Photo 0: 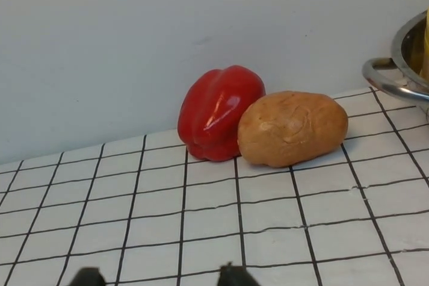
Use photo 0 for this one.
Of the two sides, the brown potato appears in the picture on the right.
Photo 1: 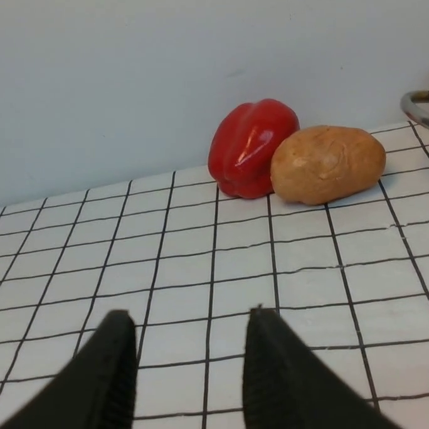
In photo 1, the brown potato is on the right.
